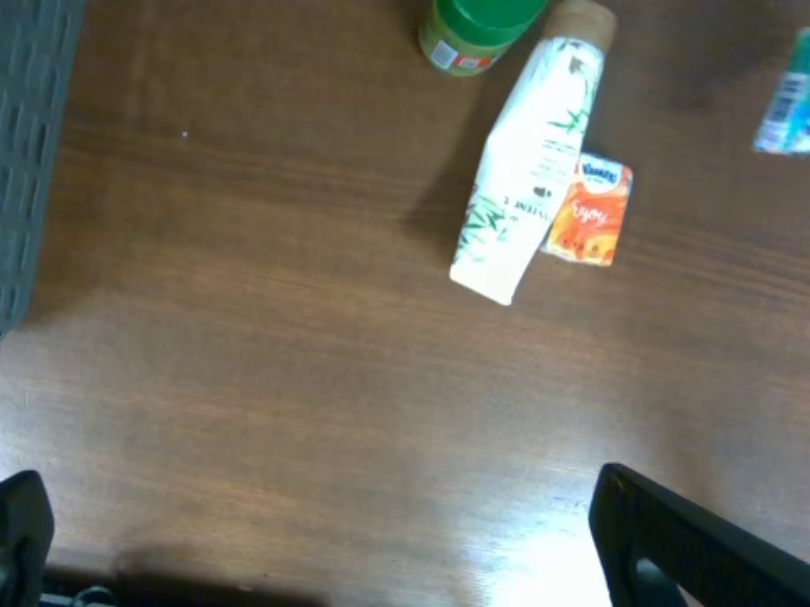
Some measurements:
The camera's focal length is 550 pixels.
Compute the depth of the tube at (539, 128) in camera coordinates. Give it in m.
approx. 0.385 m
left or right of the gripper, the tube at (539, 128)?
right
